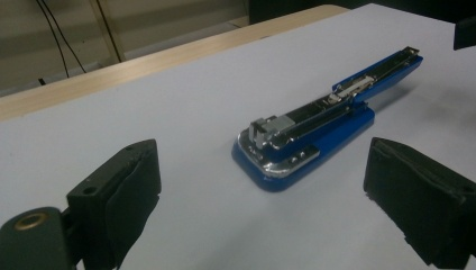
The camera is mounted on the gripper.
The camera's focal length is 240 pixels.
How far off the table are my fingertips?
The drop is 6.9 cm.

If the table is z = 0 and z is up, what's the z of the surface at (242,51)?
It's 0.0 cm up.

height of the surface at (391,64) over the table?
Its height is 3.6 cm.

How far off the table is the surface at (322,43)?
Its height is 0.0 cm.

